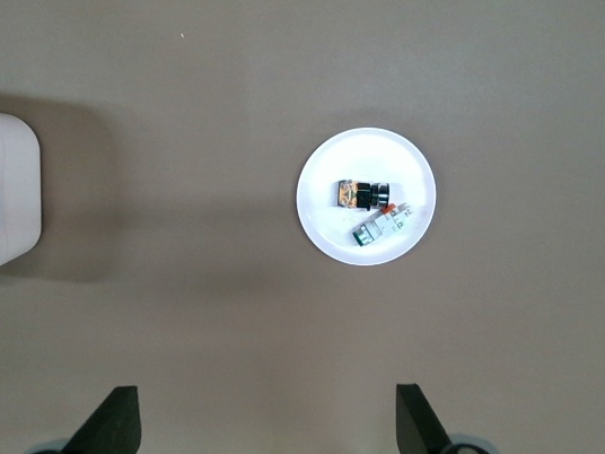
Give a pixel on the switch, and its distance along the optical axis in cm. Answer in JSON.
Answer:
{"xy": [367, 194], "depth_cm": 57.7}

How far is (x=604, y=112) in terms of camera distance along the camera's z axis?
1.866 ft

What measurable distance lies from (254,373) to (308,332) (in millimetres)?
106

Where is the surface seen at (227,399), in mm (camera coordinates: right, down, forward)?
(-116, 266, 666)

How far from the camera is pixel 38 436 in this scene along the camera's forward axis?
2.263ft

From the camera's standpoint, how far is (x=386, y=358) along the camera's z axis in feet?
2.115

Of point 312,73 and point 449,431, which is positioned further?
point 449,431

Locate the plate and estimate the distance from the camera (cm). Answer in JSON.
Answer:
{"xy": [330, 227], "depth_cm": 60.3}

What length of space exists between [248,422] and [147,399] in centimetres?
16.3

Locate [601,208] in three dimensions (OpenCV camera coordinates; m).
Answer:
(0.404, -0.025, 0.593)

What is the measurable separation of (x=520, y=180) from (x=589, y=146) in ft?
0.316

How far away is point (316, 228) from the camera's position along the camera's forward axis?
1.972ft

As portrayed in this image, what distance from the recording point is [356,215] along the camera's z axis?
1.963 feet

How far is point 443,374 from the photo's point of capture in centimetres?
64.7

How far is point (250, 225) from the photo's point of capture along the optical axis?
612mm

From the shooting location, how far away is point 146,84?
0.578 metres

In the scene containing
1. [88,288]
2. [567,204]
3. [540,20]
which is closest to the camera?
[540,20]

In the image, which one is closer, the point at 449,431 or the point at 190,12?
the point at 190,12

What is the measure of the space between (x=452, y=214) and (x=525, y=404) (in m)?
0.319
